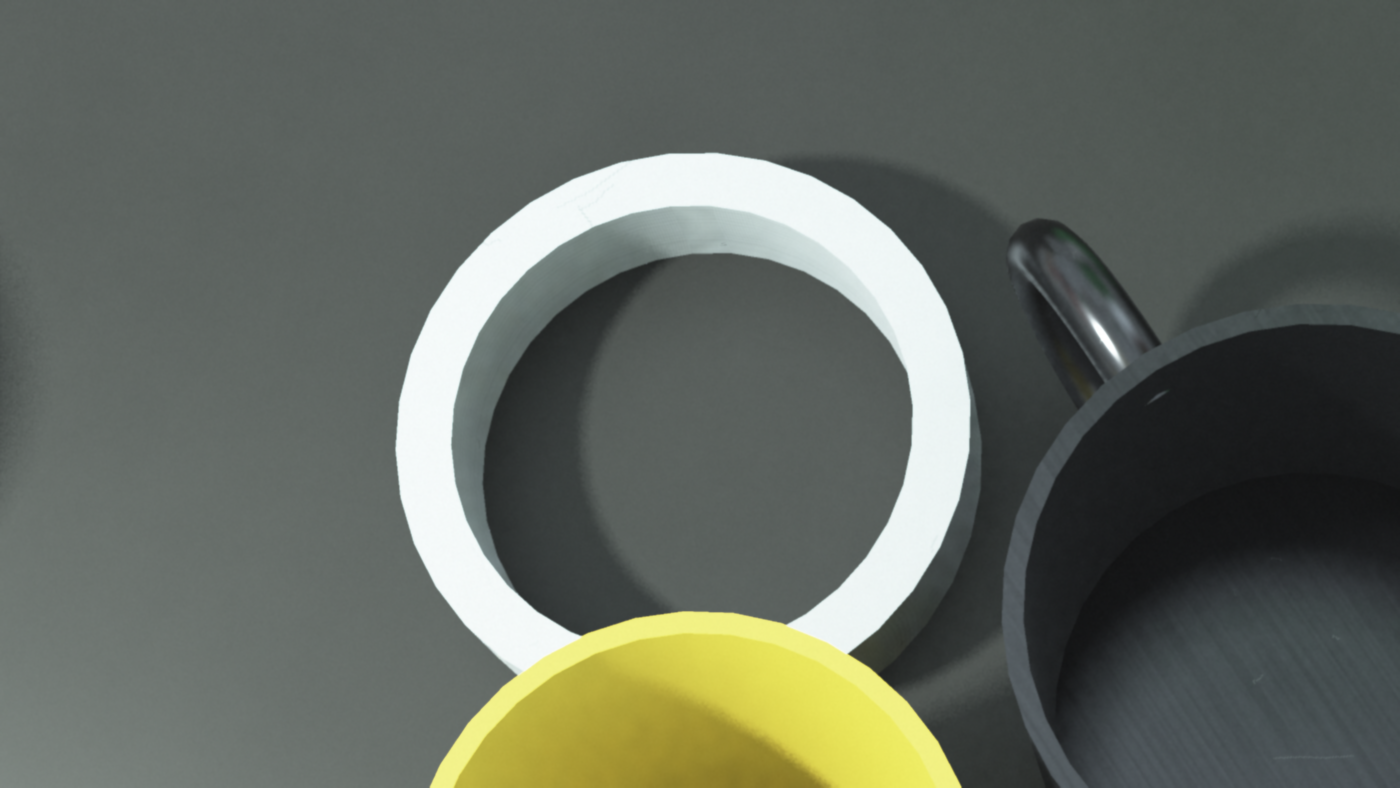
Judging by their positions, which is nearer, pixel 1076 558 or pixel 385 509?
pixel 1076 558

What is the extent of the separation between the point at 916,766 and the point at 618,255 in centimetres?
13.8

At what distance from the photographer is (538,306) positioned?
1.863 ft

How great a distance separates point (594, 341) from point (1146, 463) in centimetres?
10.9

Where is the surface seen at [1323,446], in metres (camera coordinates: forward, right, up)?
(0.528, 0.099, -0.008)

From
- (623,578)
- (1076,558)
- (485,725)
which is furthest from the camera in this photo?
(623,578)

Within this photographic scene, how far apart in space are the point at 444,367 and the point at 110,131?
91 mm

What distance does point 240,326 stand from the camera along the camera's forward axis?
58.5cm

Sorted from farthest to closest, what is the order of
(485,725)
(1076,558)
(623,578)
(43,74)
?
1. (43,74)
2. (623,578)
3. (1076,558)
4. (485,725)

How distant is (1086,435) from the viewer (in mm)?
471

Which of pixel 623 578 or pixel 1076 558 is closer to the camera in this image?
pixel 1076 558

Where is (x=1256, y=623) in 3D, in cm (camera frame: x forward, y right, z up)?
(53.8, 9.0, -3.7)

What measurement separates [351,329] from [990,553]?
11.9 centimetres

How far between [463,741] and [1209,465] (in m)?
0.136

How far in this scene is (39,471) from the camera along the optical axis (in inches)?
22.96

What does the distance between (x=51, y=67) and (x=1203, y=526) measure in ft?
0.734

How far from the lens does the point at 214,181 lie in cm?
59.4

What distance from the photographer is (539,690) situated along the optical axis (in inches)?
18.41

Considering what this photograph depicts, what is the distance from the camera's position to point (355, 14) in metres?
0.599

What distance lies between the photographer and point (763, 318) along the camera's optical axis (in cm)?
57.0

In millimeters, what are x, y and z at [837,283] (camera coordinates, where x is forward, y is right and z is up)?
(565, 23, 19)

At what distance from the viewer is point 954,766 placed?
0.543 m
